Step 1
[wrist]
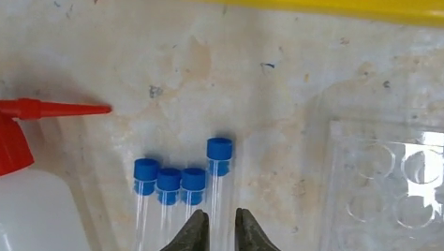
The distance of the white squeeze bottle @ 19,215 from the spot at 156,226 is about 7.0 centimeters.
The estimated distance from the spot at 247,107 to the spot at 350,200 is 6.8 centimeters.
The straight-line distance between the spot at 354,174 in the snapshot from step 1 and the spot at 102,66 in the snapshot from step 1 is 13.7 centimeters.
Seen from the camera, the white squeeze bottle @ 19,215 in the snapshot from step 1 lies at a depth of 18.8 centimeters.
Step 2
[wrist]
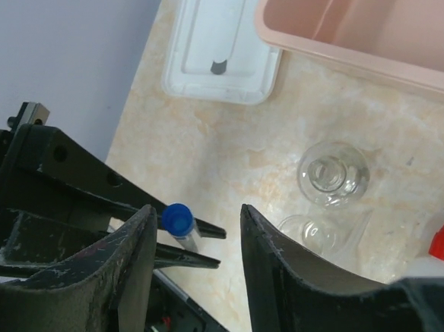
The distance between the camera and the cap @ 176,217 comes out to 13.5 centimeters.
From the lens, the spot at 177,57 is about 57.1 centimeters away.
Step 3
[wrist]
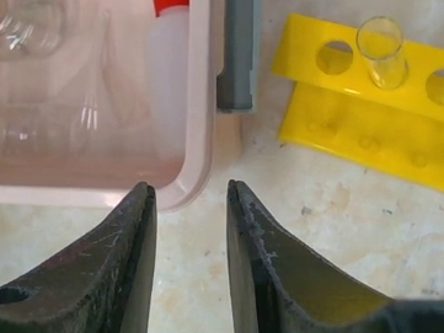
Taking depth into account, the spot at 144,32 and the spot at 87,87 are 7.2 centimeters apart.
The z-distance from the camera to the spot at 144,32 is 44.9 centimeters.
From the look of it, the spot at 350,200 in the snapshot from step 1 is 19.6 centimeters from the camera.
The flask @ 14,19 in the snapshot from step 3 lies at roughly 44.9 centimeters from the camera.
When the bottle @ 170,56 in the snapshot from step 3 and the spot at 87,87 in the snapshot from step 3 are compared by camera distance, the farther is the spot at 87,87 in the snapshot from step 3.
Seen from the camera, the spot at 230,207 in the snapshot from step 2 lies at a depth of 49.1 centimeters.
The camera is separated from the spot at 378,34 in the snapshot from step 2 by 39.4 centimeters.
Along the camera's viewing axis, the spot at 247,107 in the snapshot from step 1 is 19.8 centimeters out.
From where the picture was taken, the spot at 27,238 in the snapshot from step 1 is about 18.8 centimeters away.
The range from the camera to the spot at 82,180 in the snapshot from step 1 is 22.9 centimeters.
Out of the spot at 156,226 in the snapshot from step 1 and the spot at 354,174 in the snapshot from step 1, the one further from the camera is the spot at 156,226 in the snapshot from step 1.
